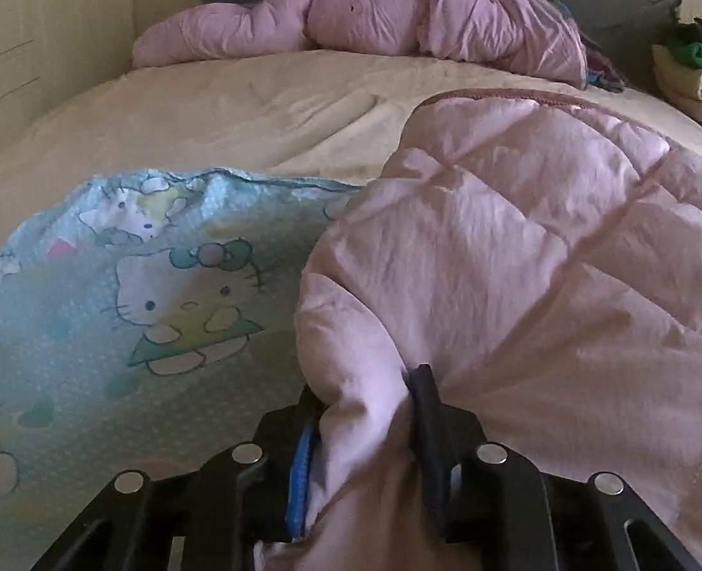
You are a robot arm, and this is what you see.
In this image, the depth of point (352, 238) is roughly 11.9 cm.
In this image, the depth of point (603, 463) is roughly 6.7 cm.
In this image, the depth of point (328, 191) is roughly 30.7 cm.
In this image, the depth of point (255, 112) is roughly 53.2 cm.
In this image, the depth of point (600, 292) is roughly 9.5 cm.
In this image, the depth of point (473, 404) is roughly 8.7 cm.
